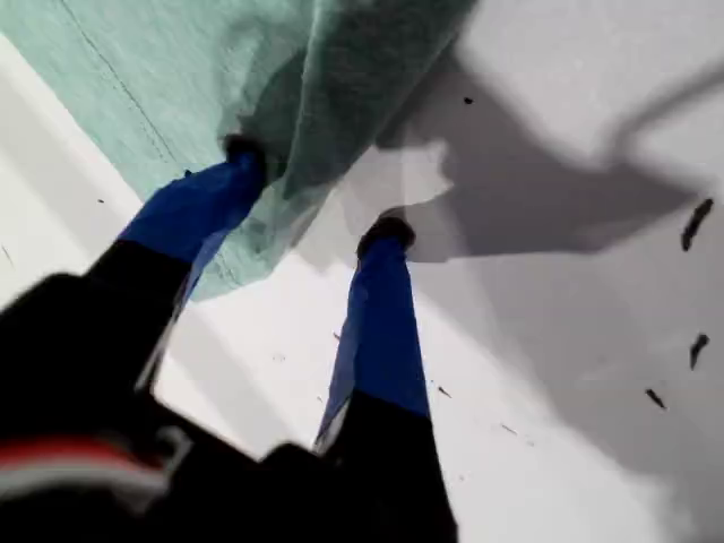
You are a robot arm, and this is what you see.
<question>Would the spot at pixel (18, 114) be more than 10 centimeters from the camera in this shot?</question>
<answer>Yes.</answer>
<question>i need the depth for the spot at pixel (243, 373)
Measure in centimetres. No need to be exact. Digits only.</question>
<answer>22</answer>
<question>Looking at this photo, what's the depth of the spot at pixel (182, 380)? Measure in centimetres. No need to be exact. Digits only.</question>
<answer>25</answer>
